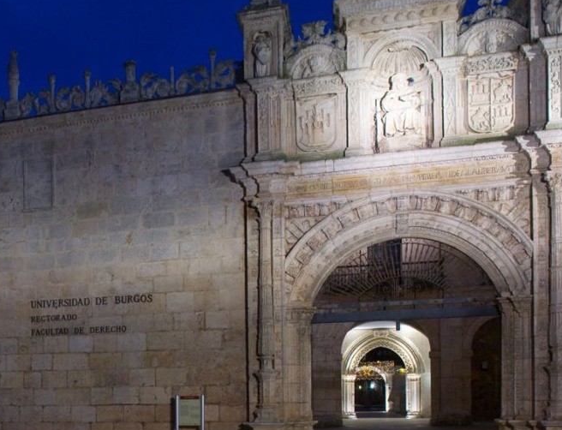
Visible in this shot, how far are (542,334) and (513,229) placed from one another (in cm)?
123

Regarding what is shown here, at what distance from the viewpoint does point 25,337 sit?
11685mm

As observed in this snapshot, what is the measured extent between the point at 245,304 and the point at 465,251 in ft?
9.34

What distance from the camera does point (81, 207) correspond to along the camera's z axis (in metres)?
11.6

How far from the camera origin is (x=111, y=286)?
1133cm

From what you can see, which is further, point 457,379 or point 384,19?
point 457,379

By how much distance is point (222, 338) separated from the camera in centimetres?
1070

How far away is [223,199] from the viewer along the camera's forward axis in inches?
430

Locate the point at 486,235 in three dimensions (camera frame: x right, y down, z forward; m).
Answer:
(2.42, 0.24, 9.78)

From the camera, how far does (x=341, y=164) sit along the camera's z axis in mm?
10293

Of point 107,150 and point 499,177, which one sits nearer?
point 499,177

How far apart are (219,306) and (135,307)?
1238mm

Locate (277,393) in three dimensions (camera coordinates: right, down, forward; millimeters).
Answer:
(-48, 2212, 10266)

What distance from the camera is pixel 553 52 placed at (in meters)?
9.51

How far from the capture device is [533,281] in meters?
9.53

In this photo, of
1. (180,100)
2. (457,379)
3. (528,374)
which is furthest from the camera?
(457,379)

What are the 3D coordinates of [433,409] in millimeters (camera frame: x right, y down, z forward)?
(3464, 4396, 18826)

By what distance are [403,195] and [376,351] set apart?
17.5 meters

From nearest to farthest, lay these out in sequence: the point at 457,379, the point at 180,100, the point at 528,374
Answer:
the point at 528,374 < the point at 180,100 < the point at 457,379

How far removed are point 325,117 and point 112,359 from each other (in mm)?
4327

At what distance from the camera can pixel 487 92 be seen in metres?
9.97

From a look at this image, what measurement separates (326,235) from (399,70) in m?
2.26

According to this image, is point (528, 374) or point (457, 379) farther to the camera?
point (457, 379)
